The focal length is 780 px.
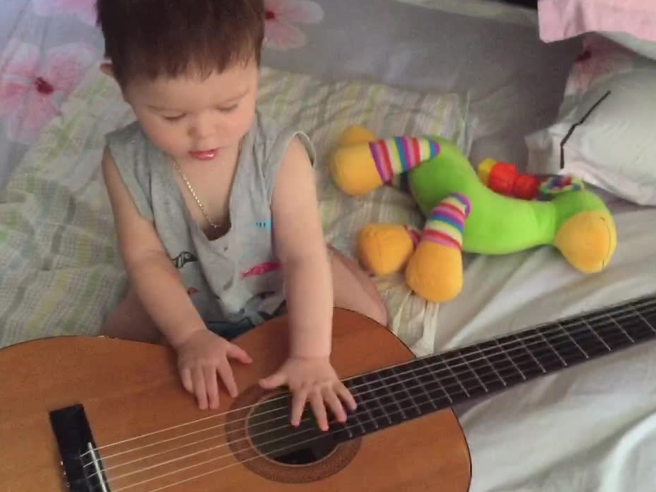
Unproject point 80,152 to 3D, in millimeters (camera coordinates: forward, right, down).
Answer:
(1210, -382, -145)

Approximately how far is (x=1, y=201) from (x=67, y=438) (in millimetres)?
520

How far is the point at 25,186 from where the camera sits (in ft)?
3.74

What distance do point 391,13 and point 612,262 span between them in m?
0.70

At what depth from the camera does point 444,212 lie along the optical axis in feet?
3.40

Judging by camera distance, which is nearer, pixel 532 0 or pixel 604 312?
pixel 604 312

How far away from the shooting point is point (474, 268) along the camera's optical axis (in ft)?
3.55

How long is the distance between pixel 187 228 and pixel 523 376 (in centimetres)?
41

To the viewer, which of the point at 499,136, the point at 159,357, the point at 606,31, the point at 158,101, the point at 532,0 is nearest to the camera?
the point at 158,101

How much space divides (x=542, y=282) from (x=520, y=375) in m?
0.23

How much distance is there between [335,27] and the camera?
148 centimetres

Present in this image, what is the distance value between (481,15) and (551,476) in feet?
3.20

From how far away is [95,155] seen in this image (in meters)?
1.21

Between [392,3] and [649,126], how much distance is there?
64 centimetres

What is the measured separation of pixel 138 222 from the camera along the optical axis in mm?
868

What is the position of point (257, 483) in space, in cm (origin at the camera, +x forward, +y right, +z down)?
(74, -7, 22)

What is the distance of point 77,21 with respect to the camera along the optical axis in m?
1.45

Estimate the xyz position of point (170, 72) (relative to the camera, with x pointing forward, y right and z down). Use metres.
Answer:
(0.67, -0.14, -0.15)

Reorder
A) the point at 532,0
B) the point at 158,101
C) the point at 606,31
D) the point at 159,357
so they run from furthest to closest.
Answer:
1. the point at 532,0
2. the point at 606,31
3. the point at 159,357
4. the point at 158,101

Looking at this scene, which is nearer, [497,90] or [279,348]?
[279,348]

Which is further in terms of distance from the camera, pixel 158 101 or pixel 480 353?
pixel 480 353

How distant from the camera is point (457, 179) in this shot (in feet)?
3.54

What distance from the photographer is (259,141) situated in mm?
841
